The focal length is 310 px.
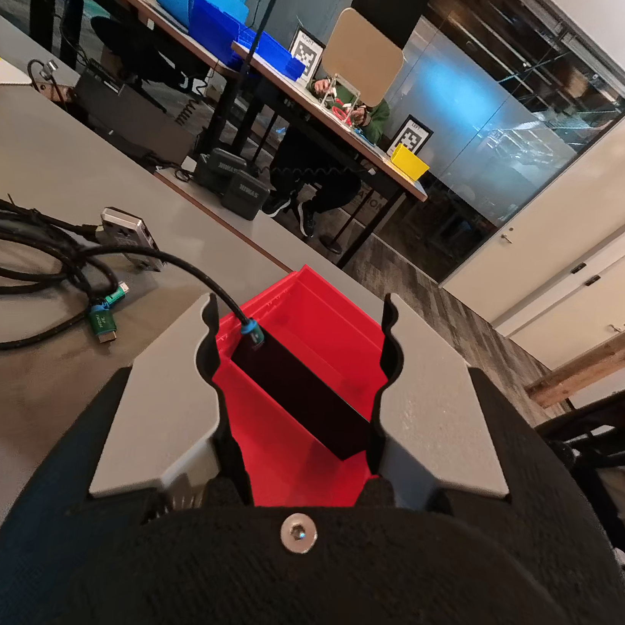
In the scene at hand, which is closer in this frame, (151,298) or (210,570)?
(210,570)

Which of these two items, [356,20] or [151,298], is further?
[356,20]

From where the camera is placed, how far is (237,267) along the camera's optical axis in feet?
1.72

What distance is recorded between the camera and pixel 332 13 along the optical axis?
10.256 ft

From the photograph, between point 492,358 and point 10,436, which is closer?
point 10,436

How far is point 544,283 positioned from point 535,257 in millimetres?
387

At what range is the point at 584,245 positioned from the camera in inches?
143.69

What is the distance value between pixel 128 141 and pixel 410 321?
746 millimetres

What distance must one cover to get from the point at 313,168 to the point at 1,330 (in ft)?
5.95

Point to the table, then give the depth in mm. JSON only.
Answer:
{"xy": [54, 160], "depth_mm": 442}

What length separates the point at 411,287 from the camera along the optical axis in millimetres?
3467

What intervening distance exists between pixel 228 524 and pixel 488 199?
4305 millimetres

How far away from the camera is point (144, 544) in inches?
1.85

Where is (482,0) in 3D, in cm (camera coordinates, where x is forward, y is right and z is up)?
(289.7, 151.3, 280.1)

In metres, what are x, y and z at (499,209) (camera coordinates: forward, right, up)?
(3.658, 2.142, 1.180)

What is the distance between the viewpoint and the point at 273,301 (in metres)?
0.39

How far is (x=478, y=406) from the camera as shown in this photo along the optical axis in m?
0.08

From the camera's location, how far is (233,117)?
3640mm
